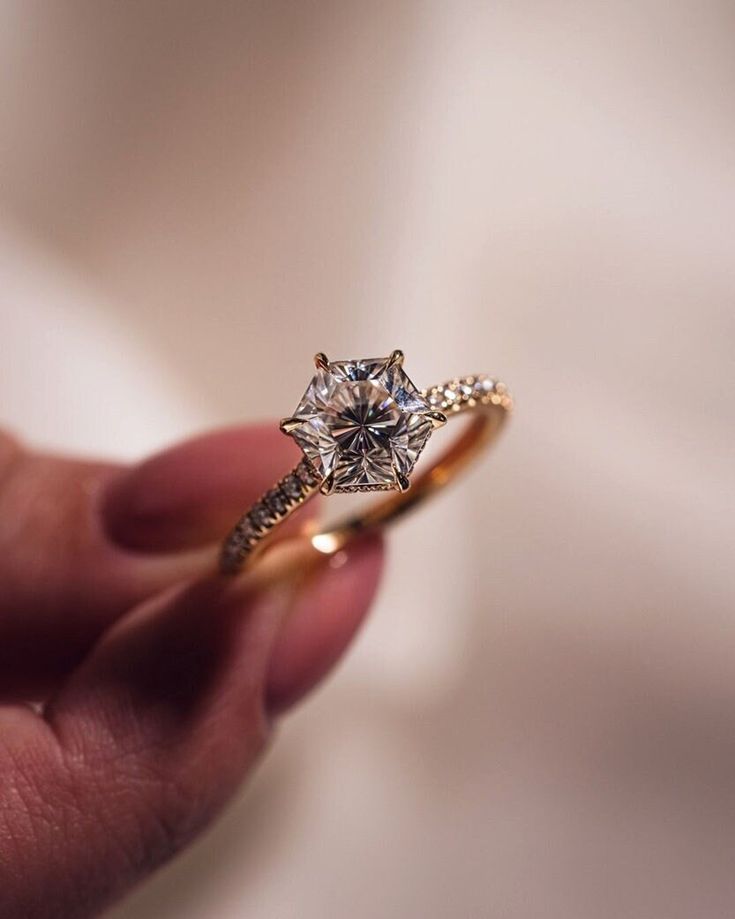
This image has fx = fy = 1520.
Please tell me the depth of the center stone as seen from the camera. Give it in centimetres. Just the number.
8.5
